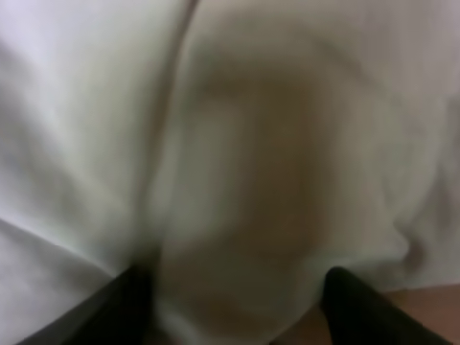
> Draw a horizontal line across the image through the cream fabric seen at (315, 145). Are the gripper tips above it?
no
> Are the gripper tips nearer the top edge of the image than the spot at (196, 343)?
yes
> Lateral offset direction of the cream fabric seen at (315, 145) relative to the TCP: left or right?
right
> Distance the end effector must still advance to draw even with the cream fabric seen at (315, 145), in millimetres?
approximately 13 millimetres
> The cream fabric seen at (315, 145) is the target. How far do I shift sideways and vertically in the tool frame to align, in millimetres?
23 millimetres to the right, 41 millimetres up
